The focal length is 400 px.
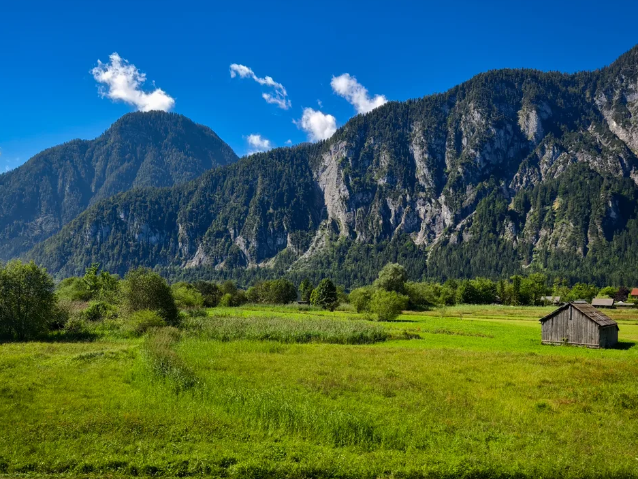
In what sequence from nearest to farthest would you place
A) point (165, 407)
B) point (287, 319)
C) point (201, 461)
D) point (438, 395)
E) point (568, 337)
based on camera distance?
point (201, 461) < point (165, 407) < point (438, 395) < point (568, 337) < point (287, 319)

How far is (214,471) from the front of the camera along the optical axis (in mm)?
13354

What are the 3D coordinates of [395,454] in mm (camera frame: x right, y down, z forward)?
(3015, 8565, 15350)

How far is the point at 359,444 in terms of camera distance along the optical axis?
1650cm

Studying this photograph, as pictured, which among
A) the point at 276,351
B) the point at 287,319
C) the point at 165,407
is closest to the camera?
the point at 165,407

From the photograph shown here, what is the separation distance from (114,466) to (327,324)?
48488 millimetres

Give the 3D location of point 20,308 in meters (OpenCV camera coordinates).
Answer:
(-38.62, 9.16, 48.79)

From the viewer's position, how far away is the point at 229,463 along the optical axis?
46.1ft

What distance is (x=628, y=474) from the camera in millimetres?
14229

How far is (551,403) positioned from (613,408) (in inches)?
120

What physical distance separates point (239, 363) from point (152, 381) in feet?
33.0

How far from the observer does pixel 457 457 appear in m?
15.1

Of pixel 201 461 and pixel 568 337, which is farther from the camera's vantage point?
pixel 568 337

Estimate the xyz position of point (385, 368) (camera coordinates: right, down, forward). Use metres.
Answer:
(5.58, 11.22, 33.65)

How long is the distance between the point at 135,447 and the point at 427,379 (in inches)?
837

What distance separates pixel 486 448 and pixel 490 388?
487 inches

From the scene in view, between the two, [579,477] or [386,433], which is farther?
[386,433]

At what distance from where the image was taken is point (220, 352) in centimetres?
4048

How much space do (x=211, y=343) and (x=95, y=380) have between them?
64.9ft

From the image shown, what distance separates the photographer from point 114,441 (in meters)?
15.4

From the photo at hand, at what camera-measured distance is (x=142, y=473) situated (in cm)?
1305

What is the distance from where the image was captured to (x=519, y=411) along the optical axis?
71.8 feet

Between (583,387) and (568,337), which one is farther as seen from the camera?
(568,337)
